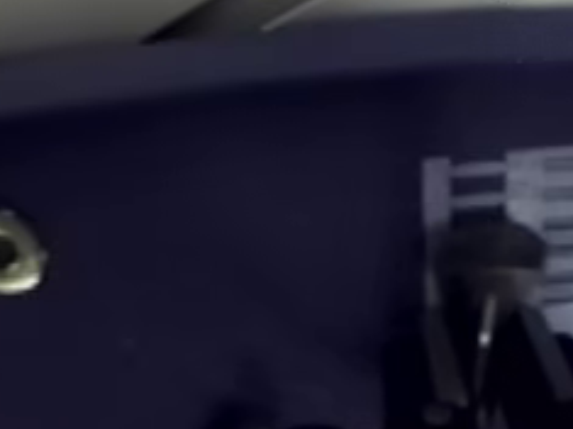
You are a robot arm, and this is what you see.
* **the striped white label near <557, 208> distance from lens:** 17cm.
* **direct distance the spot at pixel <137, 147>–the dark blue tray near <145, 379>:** 5cm.
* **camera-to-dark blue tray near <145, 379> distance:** 18cm.
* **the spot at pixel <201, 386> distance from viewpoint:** 18cm.
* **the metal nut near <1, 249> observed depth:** 17cm.
